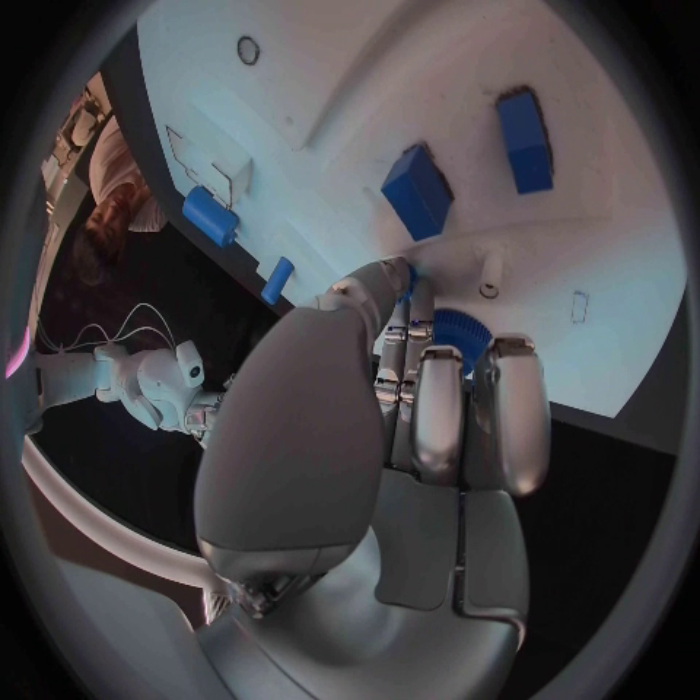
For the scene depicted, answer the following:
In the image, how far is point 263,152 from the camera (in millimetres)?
90

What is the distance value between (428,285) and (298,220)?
10.1 cm

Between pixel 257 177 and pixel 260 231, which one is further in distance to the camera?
pixel 260 231

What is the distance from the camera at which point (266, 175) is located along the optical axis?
0.349 feet

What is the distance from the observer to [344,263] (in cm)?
15.0

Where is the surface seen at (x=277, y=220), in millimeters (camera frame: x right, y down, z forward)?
(-64, -88, 148)

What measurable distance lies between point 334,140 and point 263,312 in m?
0.723

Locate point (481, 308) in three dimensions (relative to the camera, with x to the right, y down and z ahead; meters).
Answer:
(0.080, -0.021, 0.107)

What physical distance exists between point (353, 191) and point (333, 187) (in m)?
0.013

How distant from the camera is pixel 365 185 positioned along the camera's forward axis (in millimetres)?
77

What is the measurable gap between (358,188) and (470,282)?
72mm

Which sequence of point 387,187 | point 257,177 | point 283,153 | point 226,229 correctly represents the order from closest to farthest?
point 387,187
point 283,153
point 257,177
point 226,229

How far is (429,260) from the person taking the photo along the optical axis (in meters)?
0.102

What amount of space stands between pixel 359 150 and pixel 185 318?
843 millimetres

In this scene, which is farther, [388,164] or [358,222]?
[358,222]

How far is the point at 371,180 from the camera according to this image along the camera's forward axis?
0.073 meters

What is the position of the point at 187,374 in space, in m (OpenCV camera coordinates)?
(-0.250, 0.028, 0.237)

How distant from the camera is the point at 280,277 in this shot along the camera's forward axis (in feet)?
0.576

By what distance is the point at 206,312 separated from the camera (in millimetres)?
631

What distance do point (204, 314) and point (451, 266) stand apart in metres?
0.822

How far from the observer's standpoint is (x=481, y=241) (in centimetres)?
7.3

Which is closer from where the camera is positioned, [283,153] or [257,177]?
[283,153]

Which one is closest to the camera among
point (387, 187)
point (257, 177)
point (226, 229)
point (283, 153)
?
point (387, 187)
